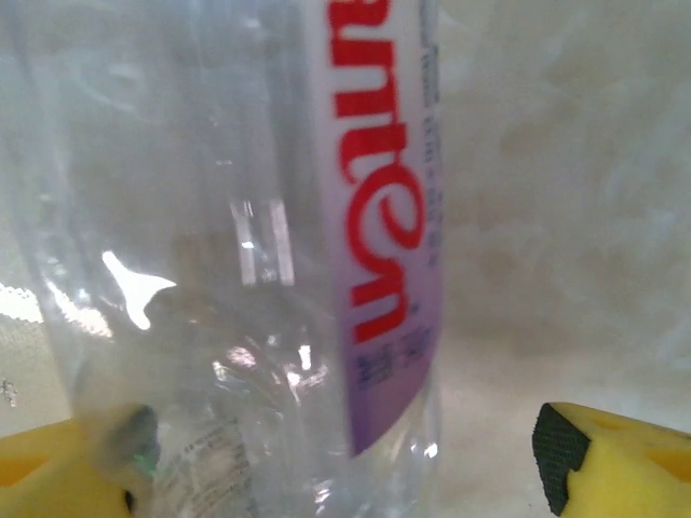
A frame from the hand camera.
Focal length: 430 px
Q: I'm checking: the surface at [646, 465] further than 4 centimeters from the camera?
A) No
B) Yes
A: B) Yes
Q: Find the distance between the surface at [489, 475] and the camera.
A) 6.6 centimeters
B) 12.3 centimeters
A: B) 12.3 centimeters
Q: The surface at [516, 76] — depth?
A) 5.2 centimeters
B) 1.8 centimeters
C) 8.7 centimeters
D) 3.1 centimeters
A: C) 8.7 centimeters
